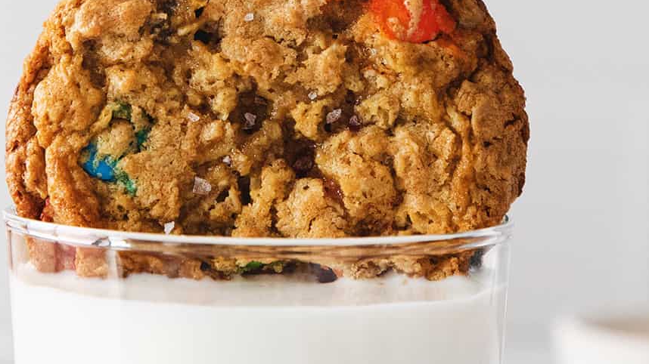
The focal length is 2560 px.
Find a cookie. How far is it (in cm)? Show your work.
Position in the image: (270, 94)
Endpoints: (17, 94), (523, 99)
Size in pixels = √((523 - 17)² + (99 - 94)²) = 506 px
Actual size ≈ 8.6 cm
Depth = focal length × actual size / size in pixels = 2560 × 8.6 / 506 = 43.5 cm
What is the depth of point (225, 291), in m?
0.418
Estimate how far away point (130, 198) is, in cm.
43.4
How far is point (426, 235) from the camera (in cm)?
41.9
